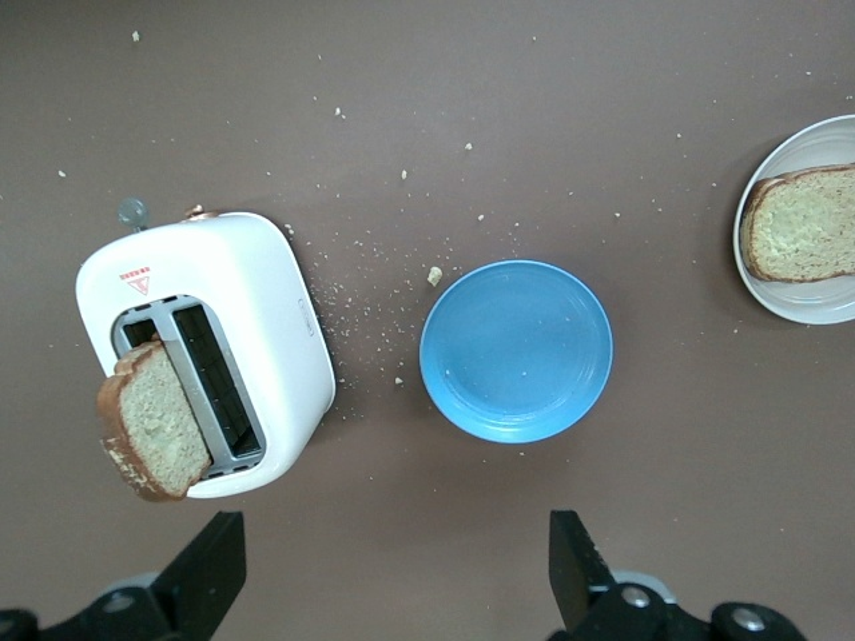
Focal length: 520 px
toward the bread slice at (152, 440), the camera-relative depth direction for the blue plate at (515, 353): closer
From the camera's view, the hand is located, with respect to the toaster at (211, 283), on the right.
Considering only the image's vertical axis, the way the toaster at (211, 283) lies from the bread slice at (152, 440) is up.
